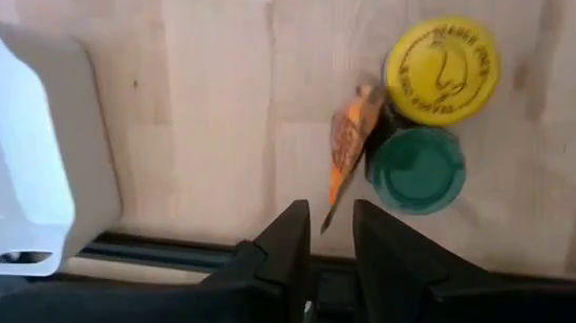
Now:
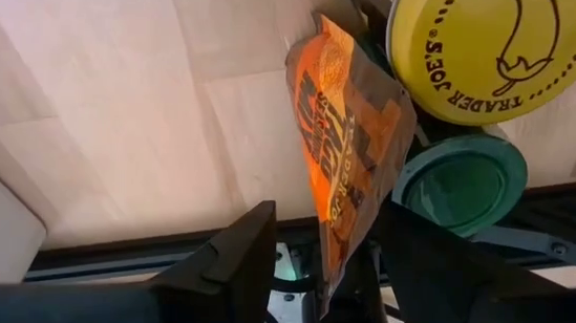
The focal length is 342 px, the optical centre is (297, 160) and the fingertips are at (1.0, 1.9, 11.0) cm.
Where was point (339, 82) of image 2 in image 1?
[359, 106]
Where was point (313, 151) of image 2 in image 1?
[337, 161]
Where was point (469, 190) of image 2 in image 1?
[427, 171]
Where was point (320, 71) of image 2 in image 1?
[351, 108]
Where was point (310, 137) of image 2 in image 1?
[336, 153]
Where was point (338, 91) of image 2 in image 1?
[357, 111]
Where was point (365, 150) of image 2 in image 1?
[363, 127]
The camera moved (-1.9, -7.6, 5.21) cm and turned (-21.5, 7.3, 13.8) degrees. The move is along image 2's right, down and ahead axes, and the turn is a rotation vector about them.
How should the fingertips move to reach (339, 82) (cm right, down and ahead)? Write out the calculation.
Same point in image 1: (359, 106)
Lens distortion: small
Without the rotation = (359, 106) rotated by (21.5, -7.3, -13.8) degrees = (287, -49)
Parallax in y = -49 - 82 = -131 px
Pixels from centre = -49 - 160 = -209 px
Depth = (focal length * move down - pixels from centre * move ahead) / parallax = (342 * (-7.6) - (-209) * 5.21) / (-131) = (-2599.2 - (-1088.89)) / (-131) = -1510.31 / (-131) = 11.5 cm
Right of the camera = (x - centre x) * depth / focal length = (339 - 297) * 11.5 / 342 = 1.4 cm
Down from the camera = (y - centre y) * depth / focal length = (82 - 160) * 11.5 / 342 = -2.6 cm
Offset = (right, down, depth) - fingertips = (1.4, -2.6, 11.5) - (1.0, 1.9, 11.0) = (0.4, -4.5, 0.5) cm
Would closing now pinch that exact spot? no
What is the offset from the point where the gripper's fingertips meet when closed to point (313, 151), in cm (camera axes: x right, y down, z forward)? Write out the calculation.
Same point in image 1: (337, 161)
Lens distortion: small
Without the rotation = (337, 161) rotated by (21.5, -7.3, -13.8) degrees = (277, 23)
Parallax in y = 23 - 151 = -128 px
Pixels from centre = 23 - 160 = -137 px
Depth = (focal length * move down - pixels from centre * move ahead) / parallax = (342 * (-7.6) - (-137) * 5.21) / (-128) = (-2599.2 - (-713.77)) / (-128) = -1885.43 / (-128) = 14.7 cm
Right of the camera = (x - centre x) * depth / focal length = (313 - 297) * 14.7 / 342 = 0.7 cm
Down from the camera = (y - centre y) * depth / focal length = (151 - 160) * 14.7 / 342 = -0.4 cm
Offset = (right, down, depth) - fingertips = (0.7, -0.4, 14.7) - (1.0, 1.9, 11.0) = (-0.3, -2.3, 3.7) cm
Would closing now pinch that exact spot? no
